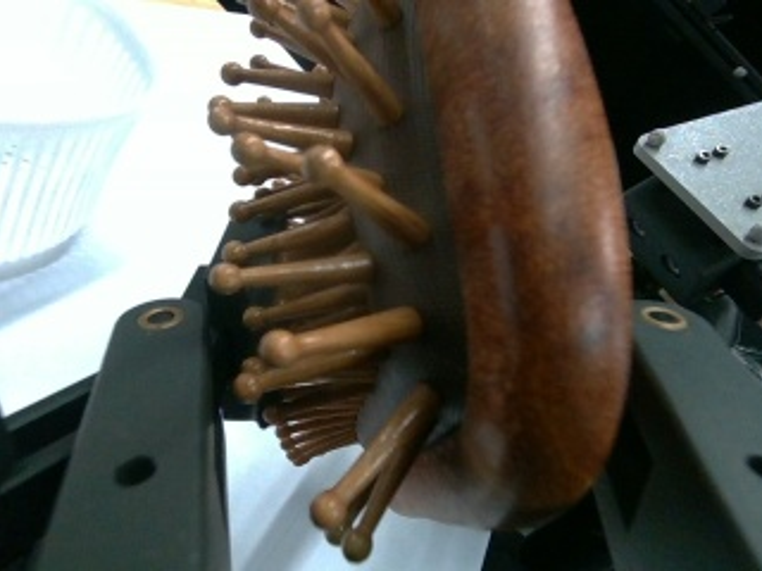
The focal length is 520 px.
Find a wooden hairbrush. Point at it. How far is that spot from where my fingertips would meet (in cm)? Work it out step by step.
Where the fingertips would meet: at (373, 263), depth ≈ 10.8 cm
Wooden hairbrush: at (444, 355), depth ≈ 7.1 cm
Ahead = object depth − fingertip depth = 7.1 − 10.8 = -3.7 cm
Right of the fingertips ≈ 0.8 cm
Down from the fingertips ≈ 1.4 cm
Distance = √(ahead² + right² + down²) = √((-3.7)² + 0.8² + 1.4²) = 4.0 cm
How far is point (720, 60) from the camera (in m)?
1.102
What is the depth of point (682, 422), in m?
0.061
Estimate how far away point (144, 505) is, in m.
0.052
